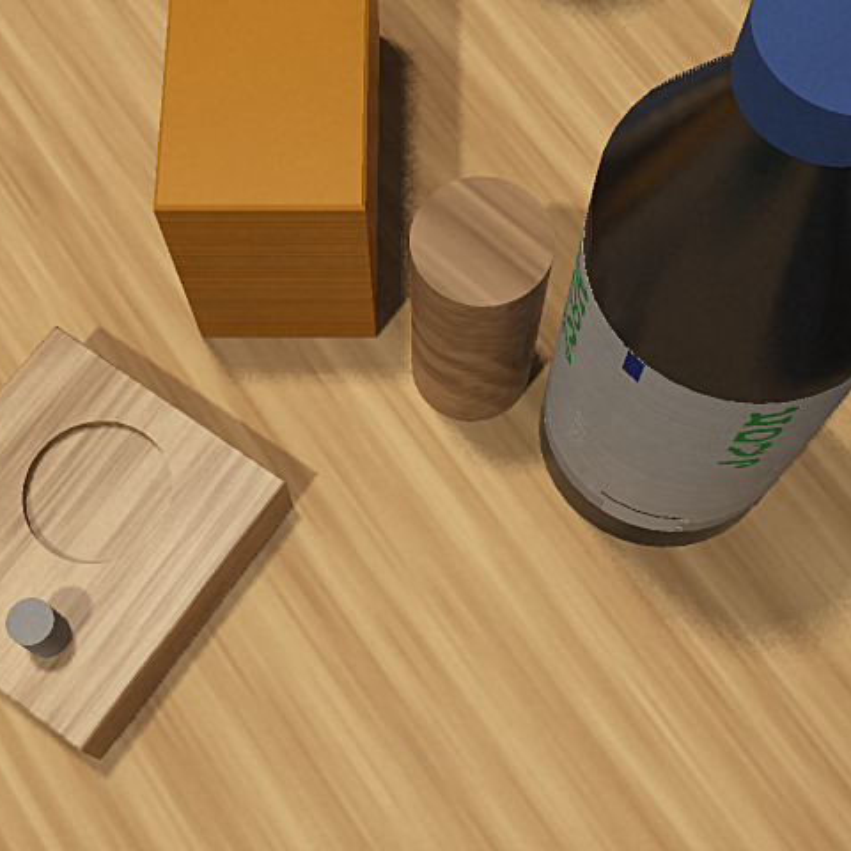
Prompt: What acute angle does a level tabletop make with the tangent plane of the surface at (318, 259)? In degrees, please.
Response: 90

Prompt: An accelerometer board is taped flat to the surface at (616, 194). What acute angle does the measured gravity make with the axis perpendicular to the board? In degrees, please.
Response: 63

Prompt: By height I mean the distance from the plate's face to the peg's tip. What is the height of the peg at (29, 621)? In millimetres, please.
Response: 15

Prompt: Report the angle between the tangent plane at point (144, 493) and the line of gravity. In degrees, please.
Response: 90

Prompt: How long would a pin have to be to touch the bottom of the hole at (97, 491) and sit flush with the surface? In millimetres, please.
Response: 3

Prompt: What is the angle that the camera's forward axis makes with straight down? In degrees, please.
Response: 20

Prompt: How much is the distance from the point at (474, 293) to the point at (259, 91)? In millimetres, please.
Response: 68

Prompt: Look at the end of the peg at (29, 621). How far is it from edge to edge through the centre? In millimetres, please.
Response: 11

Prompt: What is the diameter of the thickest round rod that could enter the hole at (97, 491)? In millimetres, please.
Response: 36

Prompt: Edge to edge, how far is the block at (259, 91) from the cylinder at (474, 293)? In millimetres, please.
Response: 11

